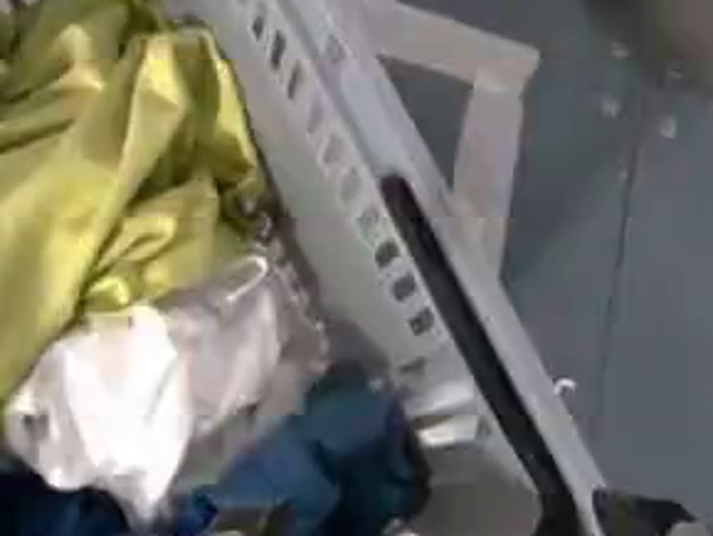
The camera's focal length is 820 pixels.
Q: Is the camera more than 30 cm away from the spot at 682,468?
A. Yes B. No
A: A
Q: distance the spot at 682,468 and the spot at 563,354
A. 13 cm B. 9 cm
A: A
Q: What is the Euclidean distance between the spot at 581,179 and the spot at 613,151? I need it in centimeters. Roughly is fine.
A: 4 cm
